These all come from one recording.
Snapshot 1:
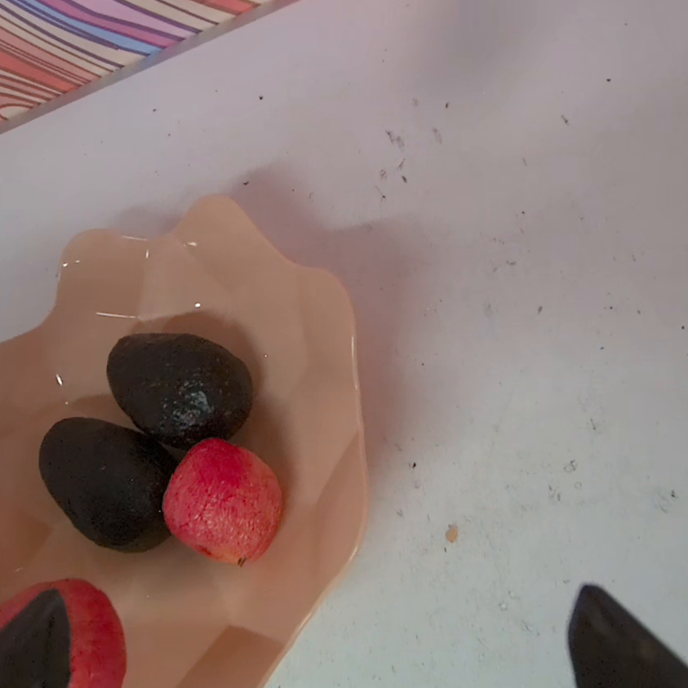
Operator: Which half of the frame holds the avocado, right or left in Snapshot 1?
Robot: Left.
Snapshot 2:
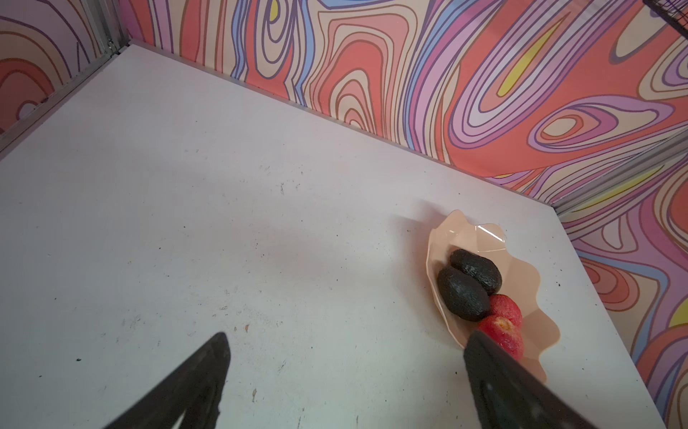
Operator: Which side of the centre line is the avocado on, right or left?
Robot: Right.
